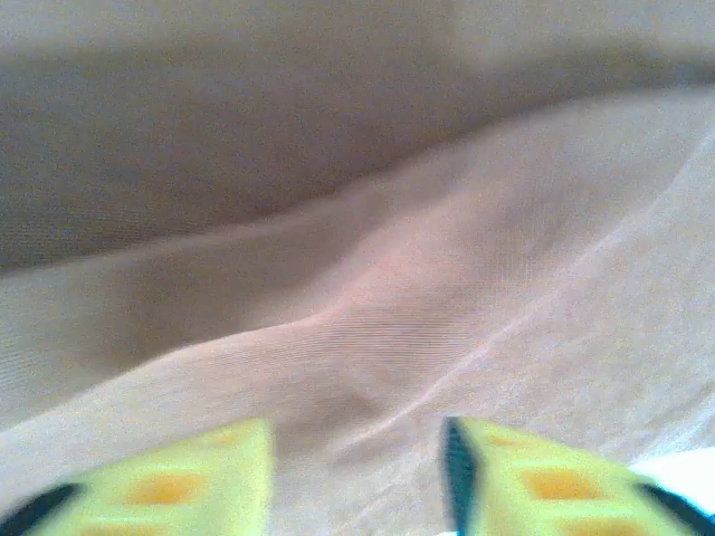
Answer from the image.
How far does the arm still need to advance before the fingertips are even with the cloth at (229, 250)? A rough figure will do.
Answer: 30 mm
I need to line up with the cloth at (229, 250). How far sideways? A rough figure will do.
Answer: left 32 mm
Which one, up or down in the camera frame, makes the tool point straight at the cloth at (229, 250)?
Answer: up
